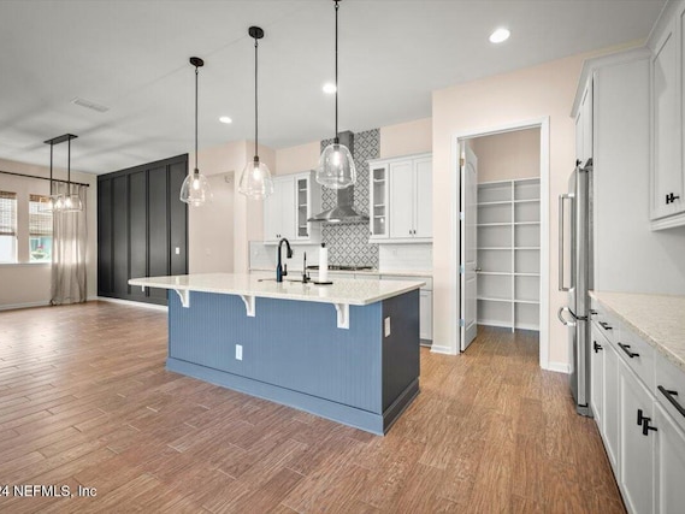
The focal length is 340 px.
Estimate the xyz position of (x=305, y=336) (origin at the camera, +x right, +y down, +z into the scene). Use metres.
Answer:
(-0.28, 0.61, 2.62)

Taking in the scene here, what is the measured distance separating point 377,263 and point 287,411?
3.08m

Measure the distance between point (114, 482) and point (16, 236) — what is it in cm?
772

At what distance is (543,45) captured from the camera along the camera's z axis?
10.1 feet

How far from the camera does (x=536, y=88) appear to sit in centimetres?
342

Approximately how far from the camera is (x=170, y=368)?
349cm

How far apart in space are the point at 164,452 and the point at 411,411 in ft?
5.44

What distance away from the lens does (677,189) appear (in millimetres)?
1783

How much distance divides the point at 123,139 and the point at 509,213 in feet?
20.9

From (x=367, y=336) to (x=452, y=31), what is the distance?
8.70 feet

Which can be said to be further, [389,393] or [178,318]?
[178,318]

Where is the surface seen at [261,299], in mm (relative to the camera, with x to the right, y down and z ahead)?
(-660, 348, 2837)

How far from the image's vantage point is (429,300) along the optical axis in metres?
4.15

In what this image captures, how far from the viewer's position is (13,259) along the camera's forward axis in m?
7.10

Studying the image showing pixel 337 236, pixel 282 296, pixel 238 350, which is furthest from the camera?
pixel 337 236

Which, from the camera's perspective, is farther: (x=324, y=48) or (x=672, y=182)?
(x=324, y=48)

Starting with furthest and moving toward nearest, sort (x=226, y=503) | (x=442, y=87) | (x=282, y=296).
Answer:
(x=442, y=87), (x=282, y=296), (x=226, y=503)

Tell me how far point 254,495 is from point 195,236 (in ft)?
18.6

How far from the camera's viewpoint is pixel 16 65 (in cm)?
352

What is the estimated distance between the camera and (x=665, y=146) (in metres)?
1.94

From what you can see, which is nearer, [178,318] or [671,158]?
[671,158]

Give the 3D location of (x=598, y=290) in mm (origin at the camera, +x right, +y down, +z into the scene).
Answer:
(1709, 225, 2242)

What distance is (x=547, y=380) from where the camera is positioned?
307 cm
